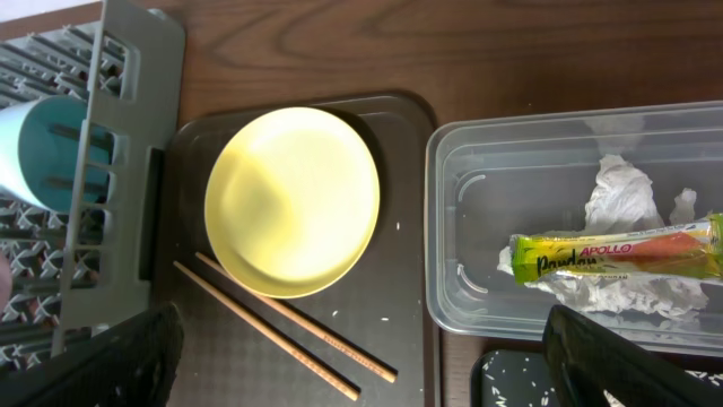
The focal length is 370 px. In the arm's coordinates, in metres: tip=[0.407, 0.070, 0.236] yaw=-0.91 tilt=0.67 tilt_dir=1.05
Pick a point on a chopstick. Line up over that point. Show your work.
Chopstick: at (297, 352)
Where the gripper would land: (436, 291)
Error right in the image ≈ -0.132 m
Error up in the image ≈ -0.059 m
Image right, in the arm's axes = (cos(yaw), sin(yaw)) = (cos(-0.91), sin(-0.91)) = (0.614, -0.790)
Image up, in the arm's axes = (-sin(yaw), cos(yaw)) = (0.790, 0.614)
Move = error right * image right + error up * image up = -0.132 * (0.614, -0.790) + (-0.059) * (0.790, 0.614) = (-0.128, 0.068) m
Target = tip + move = (0.407, 0.070) + (-0.128, 0.068) = (0.279, 0.138) m
Length of the move = sqrt((-0.128)^2 + 0.068^2) = 0.145 m
Lined up before moving (within 0.02 m)? 0.145 >= 0.02, so no
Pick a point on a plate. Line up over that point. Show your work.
Plate: at (292, 208)
Where the gripper would land: (436, 291)
Error right in the image ≈ -0.142 m
Error up in the image ≈ 0.079 m
Image right, in the arm's axes = (cos(yaw), sin(yaw)) = (cos(-0.91), sin(-0.91)) = (0.614, -0.790)
Image up, in the arm's axes = (-sin(yaw), cos(yaw)) = (0.790, 0.614)
Move = error right * image right + error up * image up = -0.142 * (0.614, -0.790) + 0.079 * (0.790, 0.614) = (-0.025, 0.161) m
Target = tip + move = (0.407, 0.070) + (-0.025, 0.161) = (0.382, 0.231) m
Length of the move = sqrt((-0.025)^2 + 0.161^2) = 0.163 m
Lined up before moving (within 0.02 m)? 0.163 >= 0.02, so no
